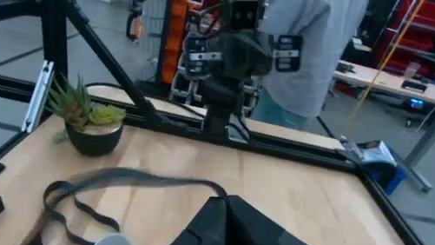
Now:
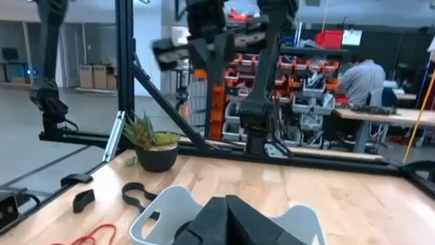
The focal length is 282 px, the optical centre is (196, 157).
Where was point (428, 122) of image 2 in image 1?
[379, 86]
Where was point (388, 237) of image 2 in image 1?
out of view
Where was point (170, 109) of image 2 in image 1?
[115, 67]
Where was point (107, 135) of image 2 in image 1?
[30, 88]
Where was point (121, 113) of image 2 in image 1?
[49, 64]
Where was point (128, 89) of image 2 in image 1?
[58, 29]
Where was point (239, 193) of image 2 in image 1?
[191, 197]
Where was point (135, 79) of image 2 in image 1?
[68, 19]
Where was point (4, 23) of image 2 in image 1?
out of view
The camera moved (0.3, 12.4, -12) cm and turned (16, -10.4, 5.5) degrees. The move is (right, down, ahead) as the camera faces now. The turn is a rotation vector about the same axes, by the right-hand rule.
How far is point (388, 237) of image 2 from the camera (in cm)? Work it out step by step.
Same point in image 1: out of view, so can't triangulate
Estimated depth ≈ 43.7 cm
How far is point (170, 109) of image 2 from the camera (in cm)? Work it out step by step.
Same point in image 1: (115, 67)
Lens distortion: small
With the camera's turn undone = (115, 67) rotated by (-16, 10.4, -5.5) degrees = (167, 155)
Parallax in y = 155 − 109 = 46 px
Pixels from centre = 155 − 157 = -2 px
Depth = (focal length × move down − pixels from centre × move ahead) / parallax = (282 × 12.4 − (-2) × (-12)) / 46 = (3496.8 − 24) / 46 = 3472.8 / 46 = 75.5 cm
